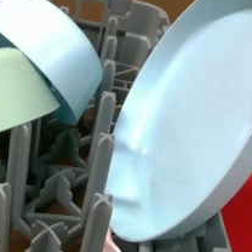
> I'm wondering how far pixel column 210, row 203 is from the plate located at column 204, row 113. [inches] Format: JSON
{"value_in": 3.7}
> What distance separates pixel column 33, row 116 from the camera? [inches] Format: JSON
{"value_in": 10.0}
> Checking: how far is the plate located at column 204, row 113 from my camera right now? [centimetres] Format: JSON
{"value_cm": 27.0}
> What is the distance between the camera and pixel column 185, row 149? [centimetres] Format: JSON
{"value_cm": 27.0}
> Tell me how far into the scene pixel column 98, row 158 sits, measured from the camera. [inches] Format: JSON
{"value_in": 10.1}
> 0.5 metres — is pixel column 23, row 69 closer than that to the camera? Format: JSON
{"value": true}
